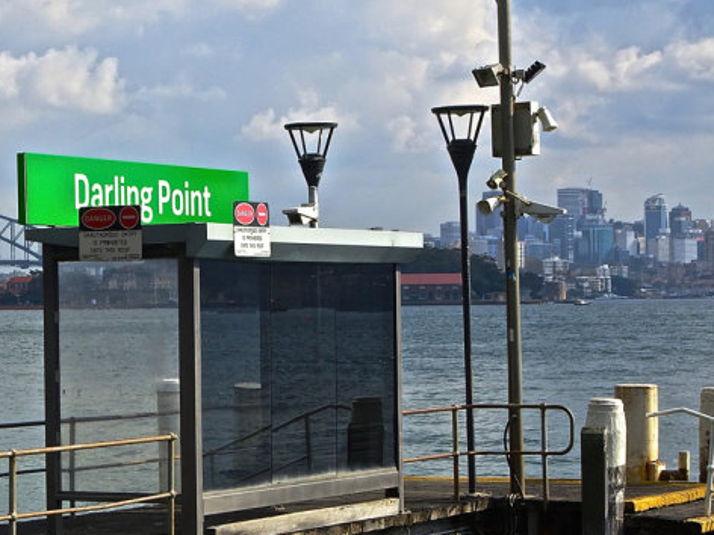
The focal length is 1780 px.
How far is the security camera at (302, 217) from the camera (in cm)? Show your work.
Edge pixels: (282, 212), (317, 214)
Actual size ≈ 34.8 cm
Apparent size = sqrt((317 - 282)^2 + (214 - 212)^2) = 35 px
Depth = focal length * actual size / apparent size = 1780 * 34.8 / 35 = 1769.8 cm
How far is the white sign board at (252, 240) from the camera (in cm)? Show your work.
Edge pixels: (232, 242), (271, 242)
Actual size ≈ 32.3 cm
Apparent size = 271 - 232 = 39 px
Depth = focal length * actual size / apparent size = 1780 * 32.3 / 39 = 1474.2 cm
